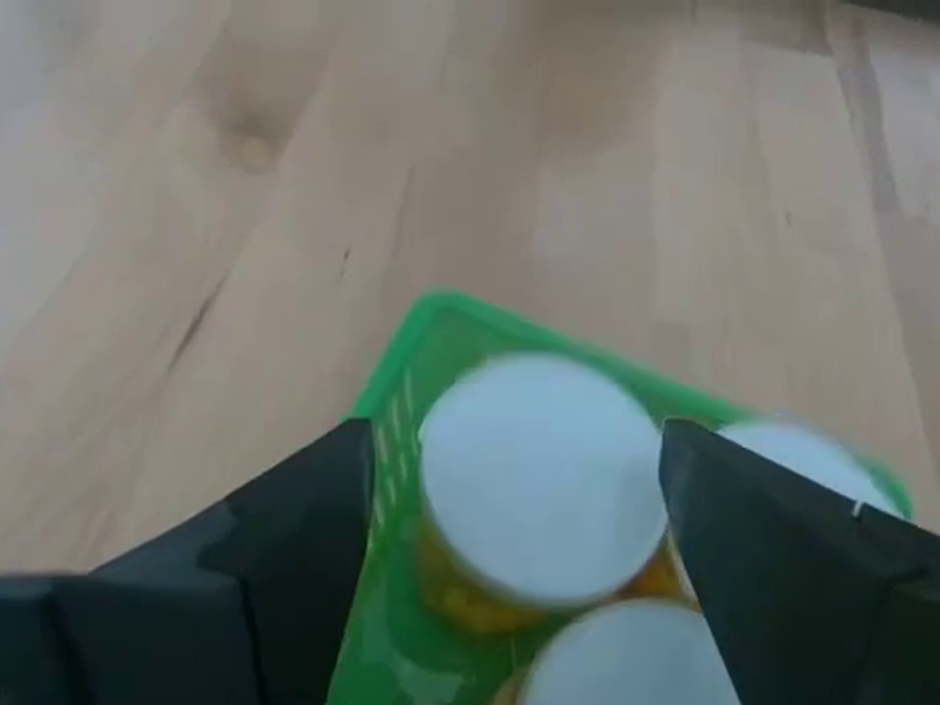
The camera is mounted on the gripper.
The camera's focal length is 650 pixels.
How much should the hand move in the plane perpendicular to the gripper's axis to point right at the white cap seen at [537, 432]? Answer in a sentence. -> Correction is 0.005 metres to the right and 0.002 metres up.
How far is the white cap seen at [537, 432] in front of your fingers, counting only the direction they point? Tell me briefly. -> Something like 0.008 metres.
